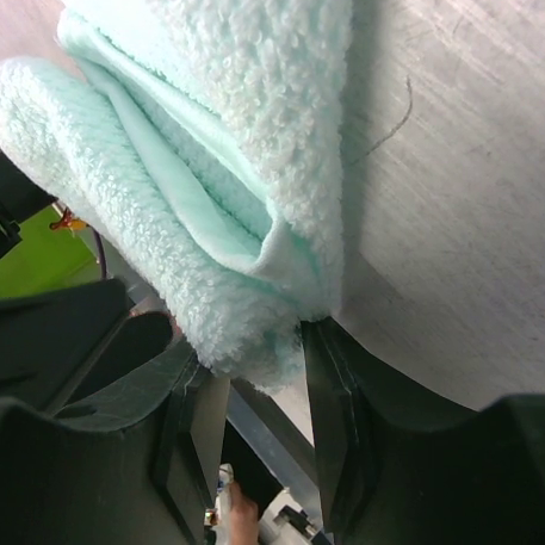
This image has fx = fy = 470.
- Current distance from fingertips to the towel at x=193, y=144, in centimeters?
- approximately 5.8 cm
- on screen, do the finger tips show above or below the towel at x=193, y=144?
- below
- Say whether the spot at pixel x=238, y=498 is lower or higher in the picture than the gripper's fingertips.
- lower
